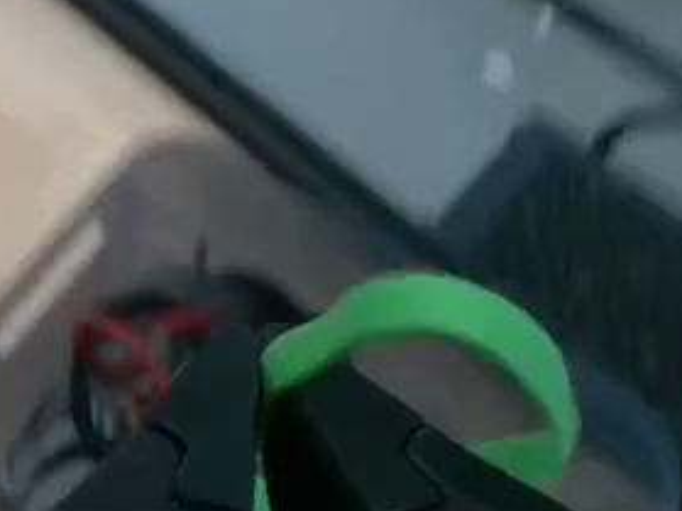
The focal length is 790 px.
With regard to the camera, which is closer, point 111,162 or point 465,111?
point 111,162

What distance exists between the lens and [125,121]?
355mm

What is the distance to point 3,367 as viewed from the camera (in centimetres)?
24.7

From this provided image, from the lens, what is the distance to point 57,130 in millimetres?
345

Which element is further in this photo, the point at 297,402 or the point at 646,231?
the point at 646,231

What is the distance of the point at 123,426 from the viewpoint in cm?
27.7

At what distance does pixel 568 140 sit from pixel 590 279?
0.14 m

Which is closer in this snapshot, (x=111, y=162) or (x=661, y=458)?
(x=661, y=458)

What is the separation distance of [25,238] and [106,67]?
0.10 m

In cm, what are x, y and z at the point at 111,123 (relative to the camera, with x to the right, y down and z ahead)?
(-10.7, -6.2, 35.3)

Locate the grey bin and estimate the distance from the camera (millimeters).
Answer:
(94, 292), 284 millimeters

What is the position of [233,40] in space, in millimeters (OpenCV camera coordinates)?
(-202, -403, 1453)

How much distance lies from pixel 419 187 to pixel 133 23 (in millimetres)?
1061

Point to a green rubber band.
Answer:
(429, 350)

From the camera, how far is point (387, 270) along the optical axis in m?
0.34

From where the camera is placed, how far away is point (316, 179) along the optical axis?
1.129 ft

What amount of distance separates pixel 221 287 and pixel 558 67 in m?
1.39

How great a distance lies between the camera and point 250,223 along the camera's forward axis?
0.34 m

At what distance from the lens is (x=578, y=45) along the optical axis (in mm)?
1609
